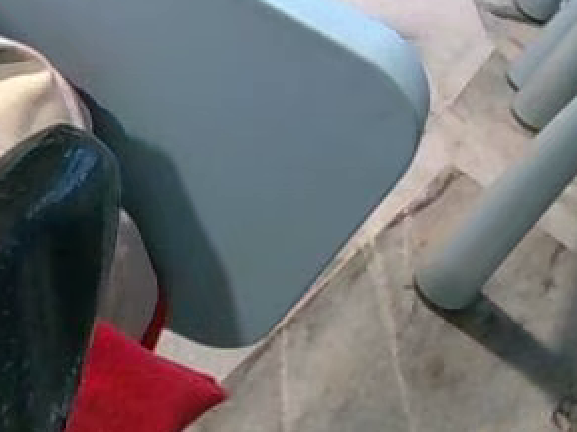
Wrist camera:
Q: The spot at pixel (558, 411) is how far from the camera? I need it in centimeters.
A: 104.8
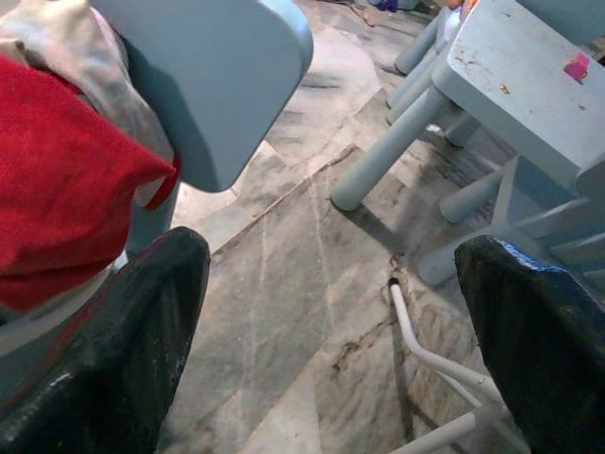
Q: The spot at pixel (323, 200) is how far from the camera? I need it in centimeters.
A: 106.2
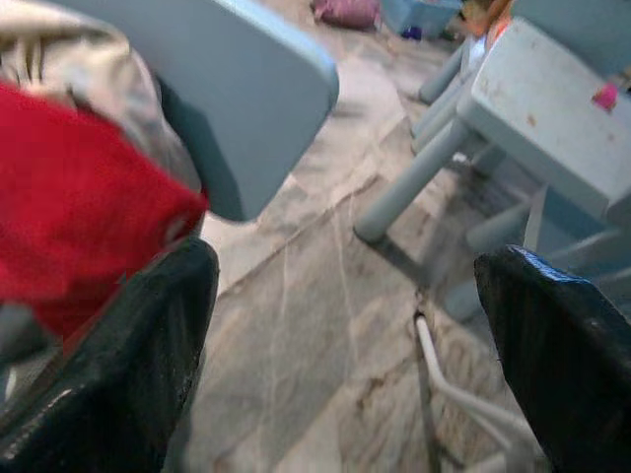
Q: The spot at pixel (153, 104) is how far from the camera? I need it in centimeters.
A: 25.6
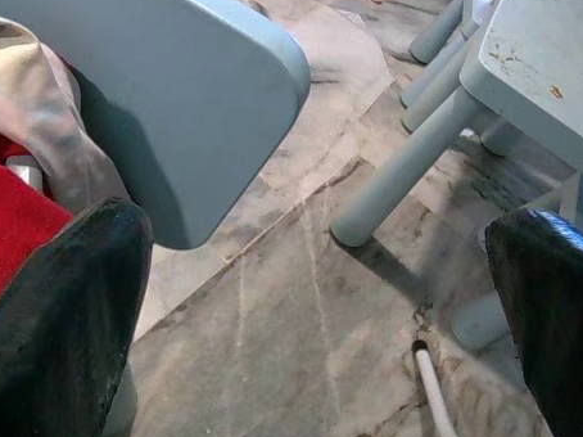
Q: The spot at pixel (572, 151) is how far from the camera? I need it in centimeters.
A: 74.2
